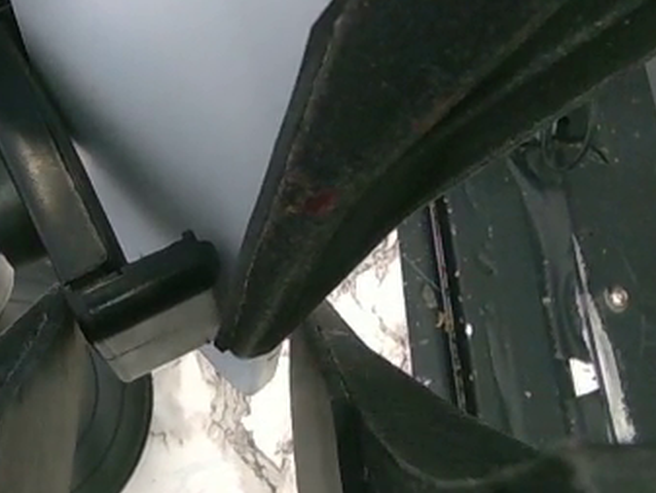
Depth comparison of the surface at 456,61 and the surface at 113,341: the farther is the surface at 113,341.
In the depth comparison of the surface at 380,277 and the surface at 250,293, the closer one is the surface at 250,293.
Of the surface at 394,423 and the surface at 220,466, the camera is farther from the surface at 220,466.
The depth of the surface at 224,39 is 9 centimetres.
